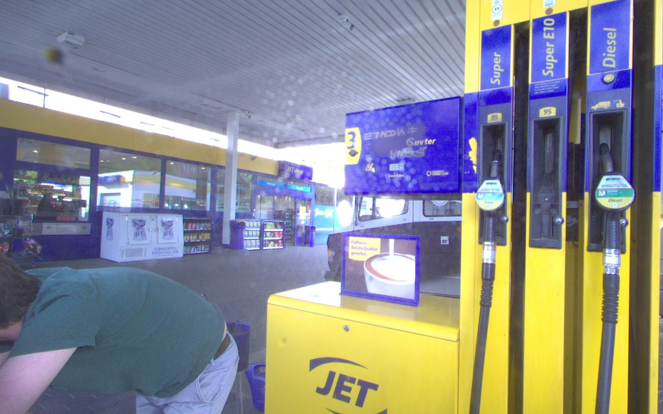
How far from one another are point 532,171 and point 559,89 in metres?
0.29

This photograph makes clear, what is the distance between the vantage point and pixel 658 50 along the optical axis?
3.66 feet

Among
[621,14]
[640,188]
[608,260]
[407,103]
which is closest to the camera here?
[621,14]

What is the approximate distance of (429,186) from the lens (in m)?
1.23

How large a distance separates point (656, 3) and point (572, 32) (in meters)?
0.23

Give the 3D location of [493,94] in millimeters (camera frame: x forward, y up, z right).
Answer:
(1114, 325, 502)

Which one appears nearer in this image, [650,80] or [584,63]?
[584,63]

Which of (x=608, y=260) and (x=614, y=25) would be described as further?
(x=608, y=260)

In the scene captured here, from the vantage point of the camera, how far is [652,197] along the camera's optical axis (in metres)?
1.10

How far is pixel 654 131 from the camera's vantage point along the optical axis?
1.18 meters

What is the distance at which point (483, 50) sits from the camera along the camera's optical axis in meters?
1.16

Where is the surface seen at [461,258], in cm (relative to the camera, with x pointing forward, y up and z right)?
(517, -69, 187)

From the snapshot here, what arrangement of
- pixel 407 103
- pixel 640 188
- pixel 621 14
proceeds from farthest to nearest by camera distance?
pixel 407 103
pixel 640 188
pixel 621 14

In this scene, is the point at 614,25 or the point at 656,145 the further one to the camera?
the point at 656,145

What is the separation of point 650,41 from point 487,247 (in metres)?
4.11

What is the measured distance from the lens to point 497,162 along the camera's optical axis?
1.27 m

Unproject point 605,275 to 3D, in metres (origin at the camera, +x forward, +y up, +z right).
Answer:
(4.17, -0.75, 3.17)

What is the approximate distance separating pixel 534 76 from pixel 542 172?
0.34 metres

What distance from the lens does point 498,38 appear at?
3.71 feet

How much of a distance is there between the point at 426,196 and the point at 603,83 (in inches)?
26.2

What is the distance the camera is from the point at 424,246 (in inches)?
215

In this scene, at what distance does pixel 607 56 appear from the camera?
1.16 metres

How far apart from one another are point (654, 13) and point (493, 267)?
424 cm
